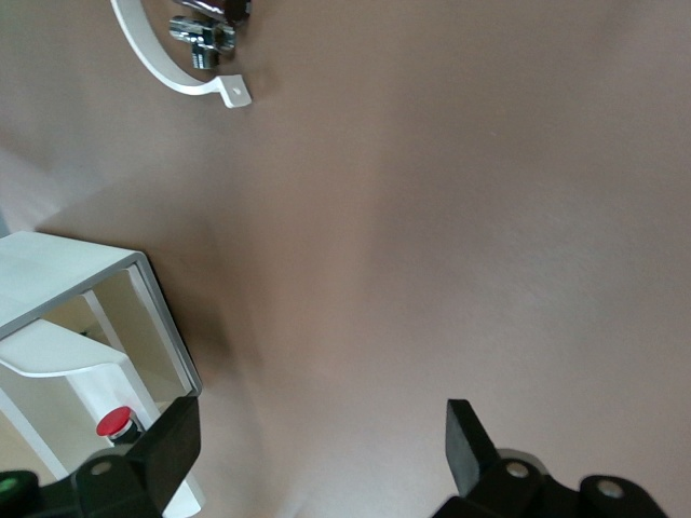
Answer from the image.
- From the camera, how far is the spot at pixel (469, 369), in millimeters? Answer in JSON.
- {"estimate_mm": 383}
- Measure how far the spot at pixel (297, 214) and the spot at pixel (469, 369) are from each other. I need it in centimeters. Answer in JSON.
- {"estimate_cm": 21.6}
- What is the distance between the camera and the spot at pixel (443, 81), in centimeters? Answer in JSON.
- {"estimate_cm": 27.5}
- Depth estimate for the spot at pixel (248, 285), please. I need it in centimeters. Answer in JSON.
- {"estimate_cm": 49.8}
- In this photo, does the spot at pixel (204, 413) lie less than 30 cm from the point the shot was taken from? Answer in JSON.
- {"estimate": false}
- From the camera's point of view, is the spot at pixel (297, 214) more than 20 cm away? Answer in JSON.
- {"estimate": true}
